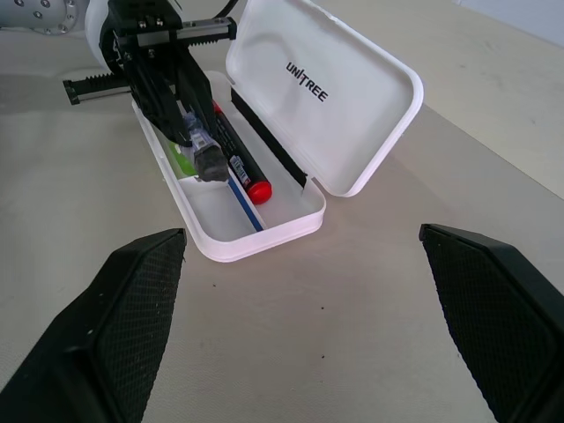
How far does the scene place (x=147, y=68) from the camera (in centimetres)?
19.5

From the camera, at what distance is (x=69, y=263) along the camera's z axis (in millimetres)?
188

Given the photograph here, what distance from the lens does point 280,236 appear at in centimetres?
20.6

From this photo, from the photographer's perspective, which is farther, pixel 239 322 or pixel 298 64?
pixel 298 64

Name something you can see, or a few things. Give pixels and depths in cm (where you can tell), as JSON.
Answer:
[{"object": "red marker", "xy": [240, 162], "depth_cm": 23.3}, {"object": "thin blue pen", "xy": [242, 205], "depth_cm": 22.5}, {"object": "pale green marker", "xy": [181, 158]}]

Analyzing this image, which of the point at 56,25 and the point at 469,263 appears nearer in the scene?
the point at 469,263

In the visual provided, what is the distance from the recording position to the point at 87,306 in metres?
0.063

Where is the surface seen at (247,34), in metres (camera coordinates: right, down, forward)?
(-0.026, -0.150, 0.294)

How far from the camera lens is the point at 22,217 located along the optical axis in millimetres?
205

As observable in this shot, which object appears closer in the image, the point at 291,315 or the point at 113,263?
the point at 113,263

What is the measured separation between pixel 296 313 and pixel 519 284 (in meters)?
0.129

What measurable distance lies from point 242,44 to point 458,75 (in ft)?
0.908

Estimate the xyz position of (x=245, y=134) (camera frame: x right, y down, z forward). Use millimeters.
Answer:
(-26, -62, 281)

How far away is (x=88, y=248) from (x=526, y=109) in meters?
0.437

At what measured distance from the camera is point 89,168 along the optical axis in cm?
24.0

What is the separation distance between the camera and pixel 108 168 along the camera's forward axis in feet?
0.793

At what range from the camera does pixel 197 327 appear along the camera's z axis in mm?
170

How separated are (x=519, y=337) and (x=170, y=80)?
0.211 metres
